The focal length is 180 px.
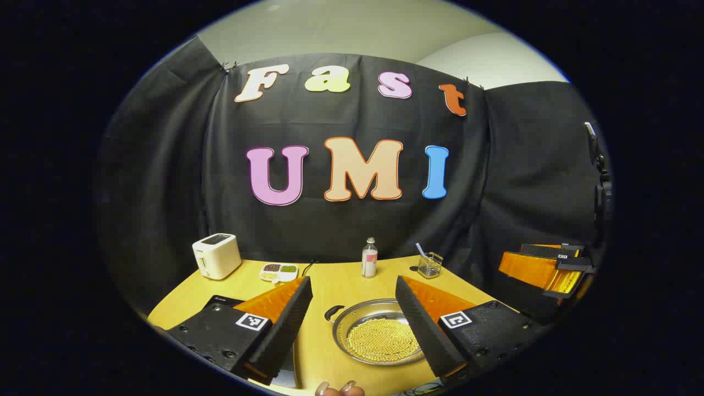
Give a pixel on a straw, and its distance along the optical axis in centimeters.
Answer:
[420,249], 66.2 centimeters

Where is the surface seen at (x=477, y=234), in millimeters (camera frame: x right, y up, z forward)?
(749, -204, 859)

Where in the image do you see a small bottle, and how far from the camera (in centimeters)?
[370,258], 62.8 centimeters

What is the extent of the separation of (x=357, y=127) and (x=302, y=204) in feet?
1.482

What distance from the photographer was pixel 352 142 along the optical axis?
0.713 metres

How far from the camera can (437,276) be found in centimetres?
61.7

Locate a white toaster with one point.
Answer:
(215, 255)

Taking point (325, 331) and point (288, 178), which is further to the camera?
point (288, 178)

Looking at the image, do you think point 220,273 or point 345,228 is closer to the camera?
point 220,273

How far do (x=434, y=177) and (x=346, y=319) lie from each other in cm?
76.5

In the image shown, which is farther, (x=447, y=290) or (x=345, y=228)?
(x=345, y=228)

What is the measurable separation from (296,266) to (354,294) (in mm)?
288

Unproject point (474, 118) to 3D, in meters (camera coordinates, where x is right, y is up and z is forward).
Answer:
(0.701, 0.558, 0.716)

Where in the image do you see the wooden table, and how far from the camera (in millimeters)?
[341,277], 641 millimeters

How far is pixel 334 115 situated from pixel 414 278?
2.823ft

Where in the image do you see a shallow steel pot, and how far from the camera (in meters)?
(380, 336), 0.296 meters

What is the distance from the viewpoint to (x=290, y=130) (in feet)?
2.254

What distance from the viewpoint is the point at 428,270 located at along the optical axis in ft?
1.986

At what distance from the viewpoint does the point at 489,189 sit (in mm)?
769

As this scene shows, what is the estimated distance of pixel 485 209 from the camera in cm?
80.2

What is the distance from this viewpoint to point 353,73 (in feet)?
2.160

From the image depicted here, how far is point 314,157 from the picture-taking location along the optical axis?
714mm
